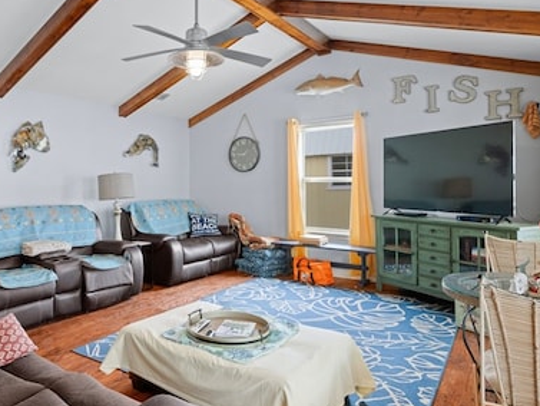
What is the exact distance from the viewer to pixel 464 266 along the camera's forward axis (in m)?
4.37

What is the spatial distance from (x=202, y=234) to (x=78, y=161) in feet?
6.58

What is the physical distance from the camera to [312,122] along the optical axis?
591 cm

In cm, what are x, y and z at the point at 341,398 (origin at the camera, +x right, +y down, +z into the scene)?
(34, 97, 220)

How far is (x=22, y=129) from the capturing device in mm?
4361

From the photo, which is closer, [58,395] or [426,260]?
[58,395]

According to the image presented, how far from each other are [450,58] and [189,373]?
4.31 m

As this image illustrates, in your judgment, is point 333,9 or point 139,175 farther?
point 139,175

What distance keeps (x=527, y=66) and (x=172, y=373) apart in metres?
4.30

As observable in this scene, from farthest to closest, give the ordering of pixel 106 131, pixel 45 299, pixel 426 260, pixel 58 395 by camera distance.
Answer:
pixel 106 131 > pixel 426 260 > pixel 45 299 > pixel 58 395

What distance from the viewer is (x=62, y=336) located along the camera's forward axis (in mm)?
3265

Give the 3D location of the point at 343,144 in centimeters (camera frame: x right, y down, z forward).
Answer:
(94, -79, 591)

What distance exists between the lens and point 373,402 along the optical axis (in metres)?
2.51

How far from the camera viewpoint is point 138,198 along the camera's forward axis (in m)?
5.94

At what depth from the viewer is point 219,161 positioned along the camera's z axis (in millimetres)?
6659

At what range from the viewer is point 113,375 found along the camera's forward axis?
262 centimetres

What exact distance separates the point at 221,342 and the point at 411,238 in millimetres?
3079

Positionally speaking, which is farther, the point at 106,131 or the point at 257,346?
the point at 106,131

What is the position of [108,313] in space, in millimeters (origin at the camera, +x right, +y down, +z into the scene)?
(-1578, 1073, 3888)

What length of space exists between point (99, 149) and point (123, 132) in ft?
1.63

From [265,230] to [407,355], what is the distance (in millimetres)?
3383

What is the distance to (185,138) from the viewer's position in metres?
6.86

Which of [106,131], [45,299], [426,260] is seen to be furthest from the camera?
[106,131]
